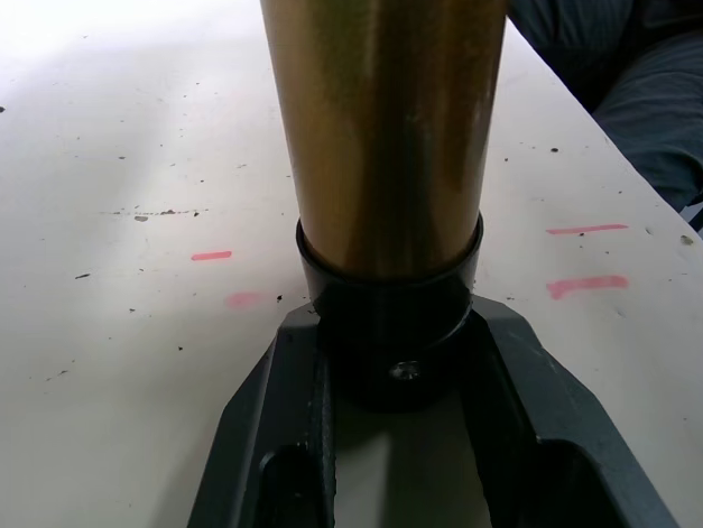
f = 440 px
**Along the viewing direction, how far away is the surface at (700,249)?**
117 millimetres

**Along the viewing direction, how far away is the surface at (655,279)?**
110 millimetres

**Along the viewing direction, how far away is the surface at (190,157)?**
153 millimetres

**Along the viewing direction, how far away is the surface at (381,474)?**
81 millimetres

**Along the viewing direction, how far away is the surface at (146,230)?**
129 millimetres

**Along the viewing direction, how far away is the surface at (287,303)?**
108 millimetres

